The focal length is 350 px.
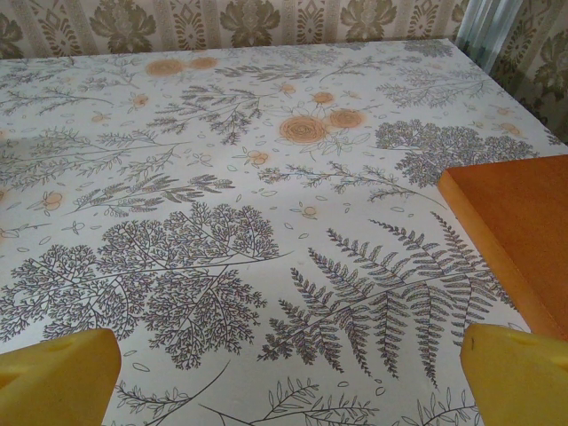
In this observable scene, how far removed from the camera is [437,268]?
0.203 meters

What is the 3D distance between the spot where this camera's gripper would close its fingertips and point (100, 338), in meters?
0.048

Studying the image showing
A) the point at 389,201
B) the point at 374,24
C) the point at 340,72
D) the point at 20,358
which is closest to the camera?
the point at 20,358

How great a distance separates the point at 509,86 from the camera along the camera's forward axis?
1.369 ft

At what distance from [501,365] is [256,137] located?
0.790 feet

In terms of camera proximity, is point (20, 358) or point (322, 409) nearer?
point (20, 358)

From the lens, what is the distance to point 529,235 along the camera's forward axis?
0.200m

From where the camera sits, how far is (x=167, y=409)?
0.496ft

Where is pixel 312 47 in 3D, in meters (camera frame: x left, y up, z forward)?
(-0.031, 0.194, 0.406)

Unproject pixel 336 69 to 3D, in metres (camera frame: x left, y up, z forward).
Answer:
(-0.054, 0.153, 0.369)

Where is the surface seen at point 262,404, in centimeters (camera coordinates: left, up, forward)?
(1.1, -8.5, 15.3)

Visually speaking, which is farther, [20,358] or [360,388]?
[360,388]

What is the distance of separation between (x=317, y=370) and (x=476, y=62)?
45.2 centimetres

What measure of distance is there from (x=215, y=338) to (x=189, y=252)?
0.187 feet

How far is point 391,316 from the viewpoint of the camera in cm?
18.2

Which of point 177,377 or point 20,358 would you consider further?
point 177,377

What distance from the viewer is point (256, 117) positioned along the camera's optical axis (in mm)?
305

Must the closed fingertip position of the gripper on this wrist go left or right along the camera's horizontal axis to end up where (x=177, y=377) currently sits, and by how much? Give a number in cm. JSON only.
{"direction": "left", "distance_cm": 5.2}

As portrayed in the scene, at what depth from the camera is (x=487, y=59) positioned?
43.6cm

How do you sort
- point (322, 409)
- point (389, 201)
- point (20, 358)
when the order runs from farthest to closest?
point (389, 201)
point (322, 409)
point (20, 358)

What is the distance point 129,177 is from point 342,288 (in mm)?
171

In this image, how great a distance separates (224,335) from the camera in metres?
0.174

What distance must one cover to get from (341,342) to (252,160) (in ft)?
0.493

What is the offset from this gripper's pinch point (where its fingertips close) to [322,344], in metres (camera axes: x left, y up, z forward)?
(-0.017, -0.030, 0.079)

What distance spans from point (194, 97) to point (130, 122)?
0.212ft

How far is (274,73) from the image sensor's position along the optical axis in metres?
0.362

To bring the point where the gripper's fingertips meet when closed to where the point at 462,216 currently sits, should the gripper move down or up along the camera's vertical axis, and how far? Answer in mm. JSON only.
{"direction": "up", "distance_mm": 33}
